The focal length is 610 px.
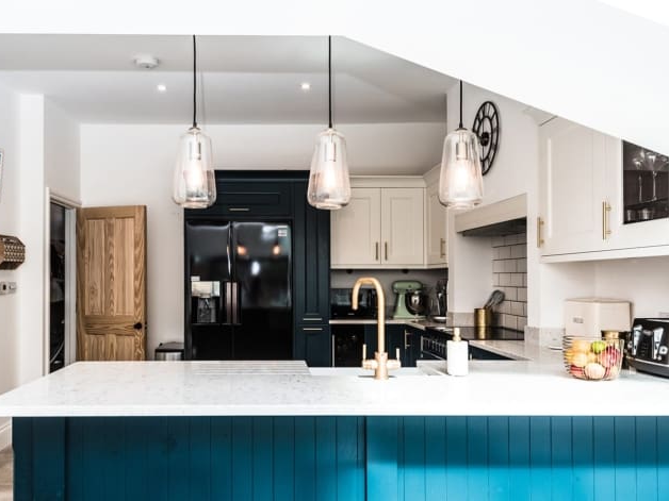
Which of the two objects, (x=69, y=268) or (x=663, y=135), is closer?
(x=663, y=135)

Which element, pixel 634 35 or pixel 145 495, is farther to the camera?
pixel 145 495

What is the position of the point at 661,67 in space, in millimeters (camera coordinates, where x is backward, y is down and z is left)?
(-1623, -493, -879)

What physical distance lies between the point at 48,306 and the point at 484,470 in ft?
13.2

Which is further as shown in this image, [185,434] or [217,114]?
[217,114]

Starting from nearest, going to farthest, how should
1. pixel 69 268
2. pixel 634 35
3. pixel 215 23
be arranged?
1. pixel 634 35
2. pixel 215 23
3. pixel 69 268

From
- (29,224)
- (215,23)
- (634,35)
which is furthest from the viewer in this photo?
(29,224)

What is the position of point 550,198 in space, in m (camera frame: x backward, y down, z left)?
(-3.21, -0.28, -1.14)

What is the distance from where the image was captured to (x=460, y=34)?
1.74m

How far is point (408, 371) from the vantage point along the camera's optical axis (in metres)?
2.69

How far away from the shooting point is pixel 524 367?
2539 mm

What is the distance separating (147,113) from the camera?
214 inches

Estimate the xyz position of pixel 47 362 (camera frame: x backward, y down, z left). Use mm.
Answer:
(-4919, 894, 2293)

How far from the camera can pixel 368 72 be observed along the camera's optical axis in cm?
429

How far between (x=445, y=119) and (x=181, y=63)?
2.58m

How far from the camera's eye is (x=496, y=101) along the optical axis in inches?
157

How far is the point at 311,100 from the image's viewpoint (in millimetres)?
5032

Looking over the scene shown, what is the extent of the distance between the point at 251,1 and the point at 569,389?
157cm

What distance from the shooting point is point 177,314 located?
5.80 metres

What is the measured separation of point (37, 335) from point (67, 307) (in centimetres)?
84

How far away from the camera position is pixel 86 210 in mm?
5535

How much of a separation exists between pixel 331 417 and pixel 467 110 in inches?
125

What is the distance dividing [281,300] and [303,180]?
3.41 feet
